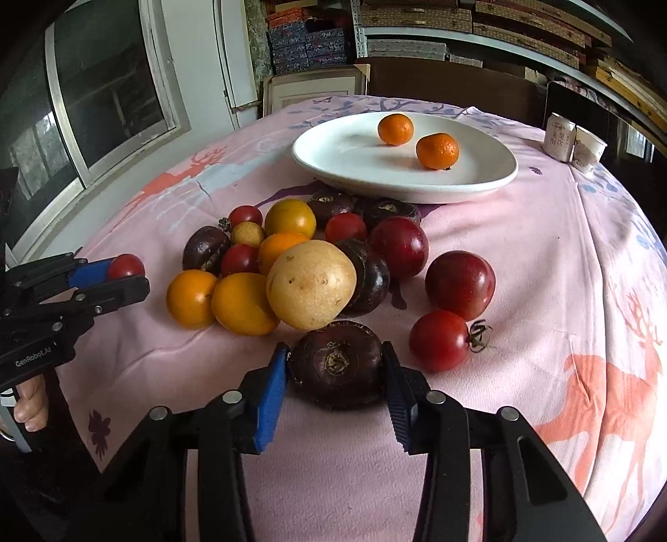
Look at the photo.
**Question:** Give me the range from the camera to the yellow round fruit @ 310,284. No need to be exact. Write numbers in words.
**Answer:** Eleven centimetres

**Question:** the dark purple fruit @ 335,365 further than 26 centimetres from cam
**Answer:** No

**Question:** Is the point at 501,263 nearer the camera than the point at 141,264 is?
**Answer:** No

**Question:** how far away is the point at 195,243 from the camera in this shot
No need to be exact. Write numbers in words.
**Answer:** Fifteen centimetres

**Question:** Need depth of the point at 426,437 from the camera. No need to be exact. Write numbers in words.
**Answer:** Six centimetres

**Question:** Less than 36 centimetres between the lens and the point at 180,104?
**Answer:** No

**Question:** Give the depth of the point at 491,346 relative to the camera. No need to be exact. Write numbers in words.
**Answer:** Twelve centimetres

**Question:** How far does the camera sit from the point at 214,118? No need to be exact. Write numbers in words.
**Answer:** One hundred nine centimetres

